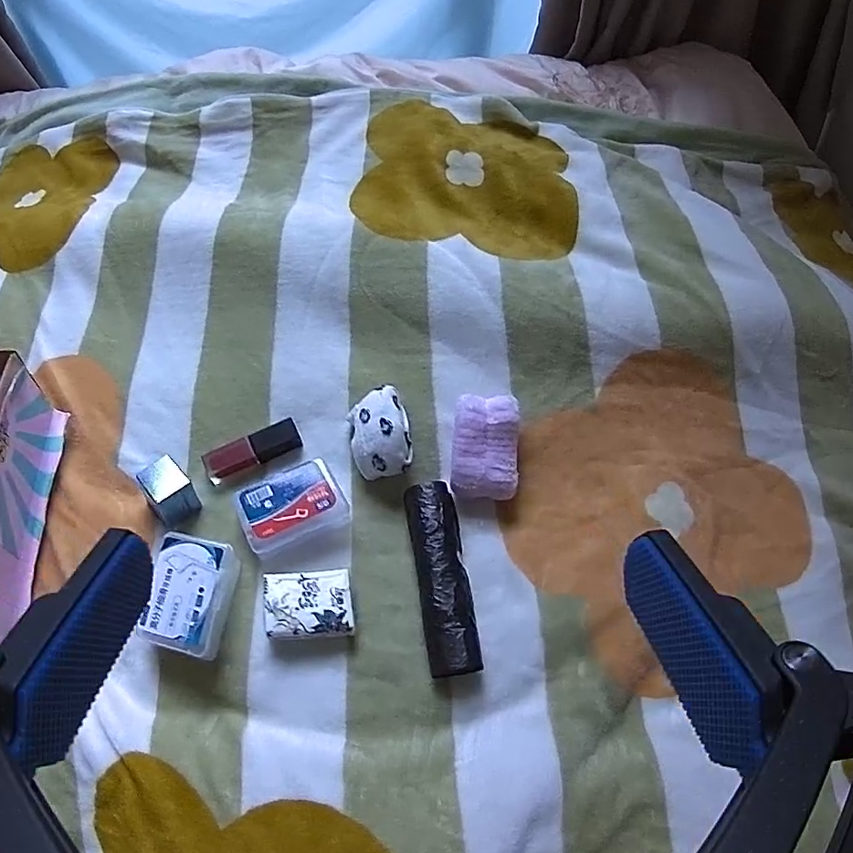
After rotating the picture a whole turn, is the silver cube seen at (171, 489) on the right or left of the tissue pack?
Left.
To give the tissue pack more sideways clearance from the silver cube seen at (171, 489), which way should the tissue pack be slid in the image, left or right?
Right.
